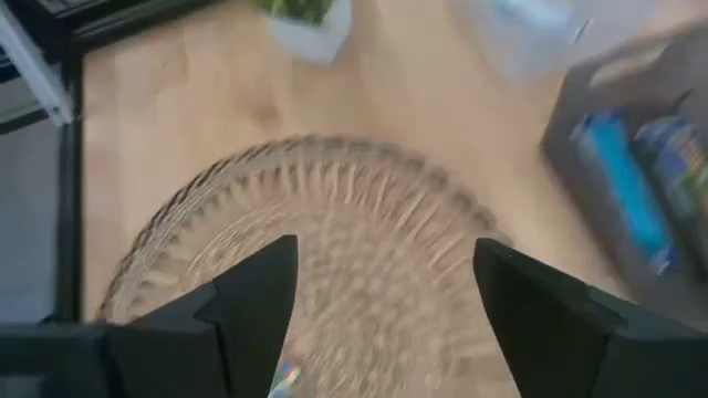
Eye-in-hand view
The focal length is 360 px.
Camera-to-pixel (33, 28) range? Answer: 415 mm
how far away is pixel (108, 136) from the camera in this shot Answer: 406 mm
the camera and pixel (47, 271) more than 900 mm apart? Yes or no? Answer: no
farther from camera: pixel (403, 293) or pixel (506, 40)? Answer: pixel (506, 40)
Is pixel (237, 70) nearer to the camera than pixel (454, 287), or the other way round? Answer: pixel (454, 287)
